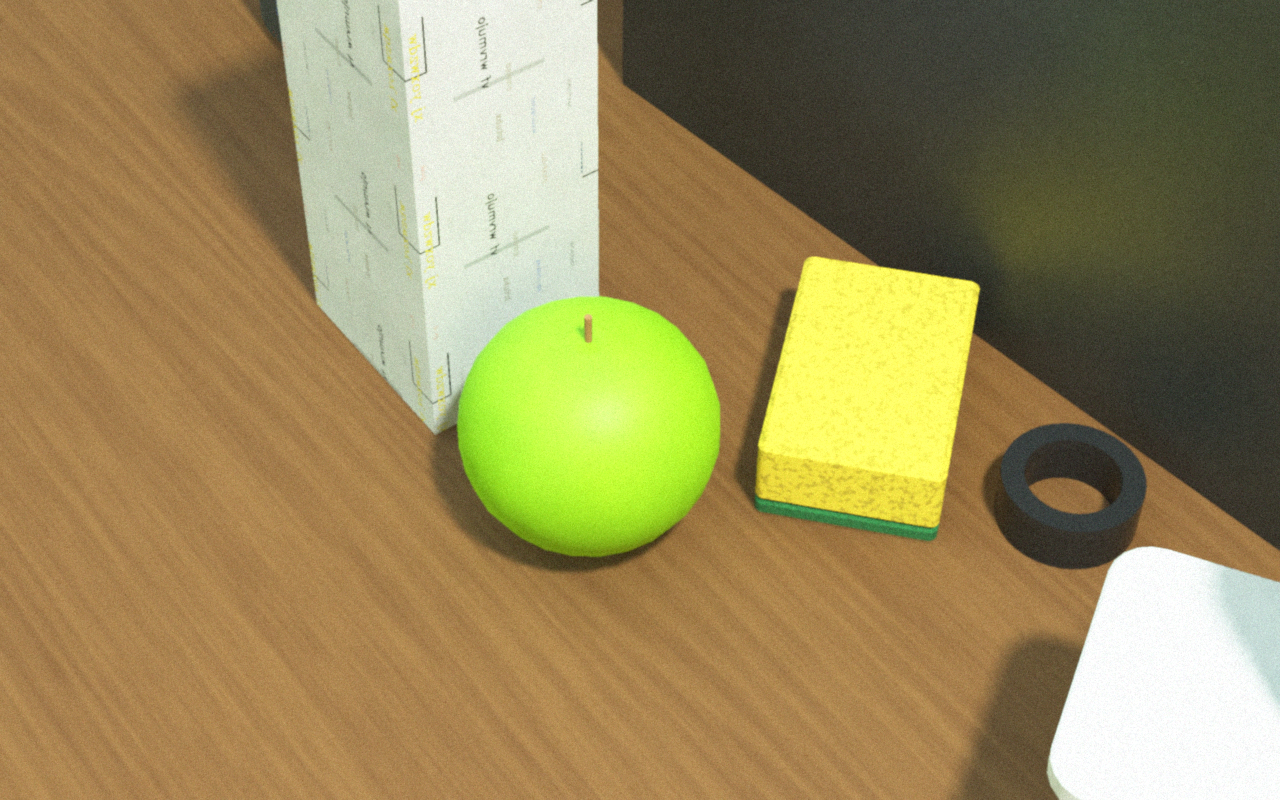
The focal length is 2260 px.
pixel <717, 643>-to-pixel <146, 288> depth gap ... 4.2 inches
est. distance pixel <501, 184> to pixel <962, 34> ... 6.2 inches
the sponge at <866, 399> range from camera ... 29.1 inches
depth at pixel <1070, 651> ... 28.0 inches
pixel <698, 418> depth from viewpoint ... 27.5 inches
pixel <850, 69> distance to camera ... 30.9 inches
